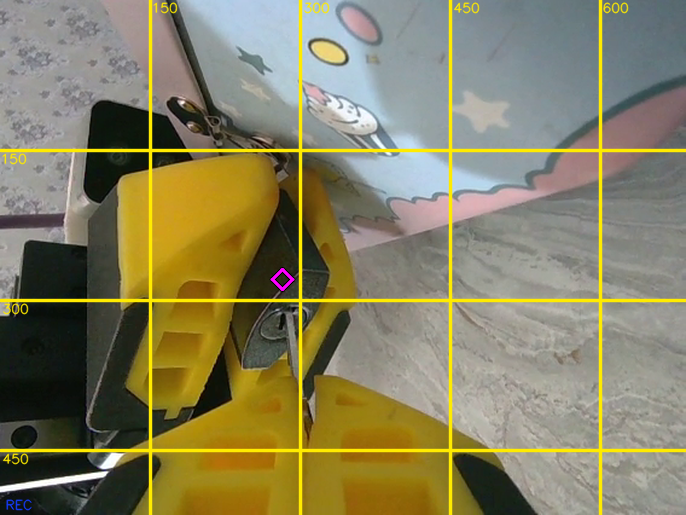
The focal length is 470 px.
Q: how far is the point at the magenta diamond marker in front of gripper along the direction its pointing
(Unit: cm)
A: About 1.3 cm along the axis.
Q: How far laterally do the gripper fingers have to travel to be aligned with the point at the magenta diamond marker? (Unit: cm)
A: It's 0.5 cm left.
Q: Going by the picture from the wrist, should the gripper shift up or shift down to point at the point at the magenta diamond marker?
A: Move the hand up.
